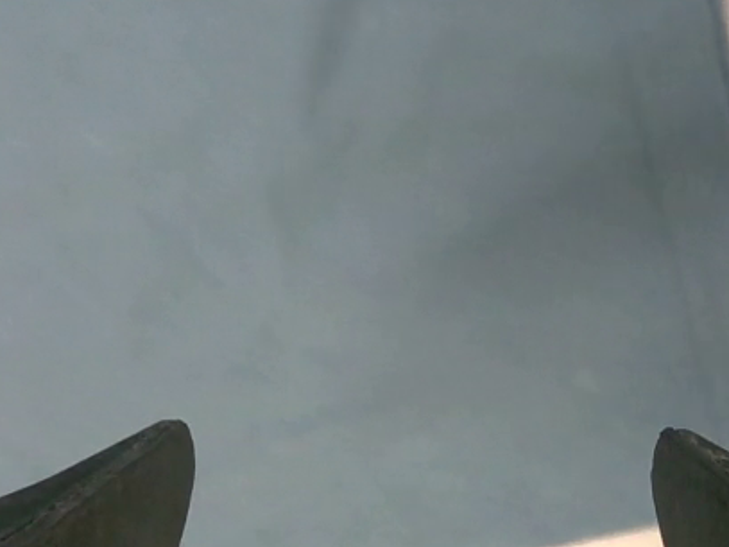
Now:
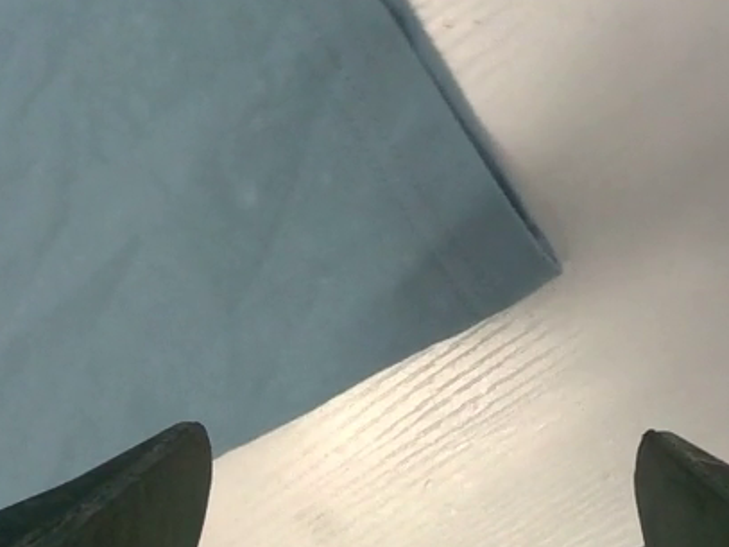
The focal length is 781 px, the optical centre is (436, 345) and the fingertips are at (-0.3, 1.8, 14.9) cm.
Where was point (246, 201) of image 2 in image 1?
[581, 380]
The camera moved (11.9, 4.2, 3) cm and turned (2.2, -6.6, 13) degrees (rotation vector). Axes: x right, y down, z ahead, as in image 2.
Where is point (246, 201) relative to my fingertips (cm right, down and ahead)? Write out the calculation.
Match in image 1: (581, 380)
Lens distortion: small
Corrected for the turn = (581, 380) rotated by (-2.2, 6.6, -13) degrees = (684, 366)
Parallax in x = 684 - 246 = 438 px
Pixels from centre = 684 - 436 = 248 px
Depth = (focal length * move right - pixels from centre * move ahead) / parallax = (781 * 11.9 - 248 * 3) / 438 = (9293.9 - 744) / 438 = 8549.9 / 438 = 19.5 cm
Right of the camera = (x - centre x) * depth / focal length = (246 - 436) * 19.5 / 781 = -4.7 cm
Down from the camera = (y - centre y) * depth / focal length = (201 - 345) * 19.5 / 781 = -3.6 cm
From the fingertips = (right, down, depth) - fingertips = (-4.7, -3.6, 19.5) - (-0.3, 1.8, 14.9) = (-4.4, -5.4, 4.6) cm
If I closed now, would that point be between the fingertips? no
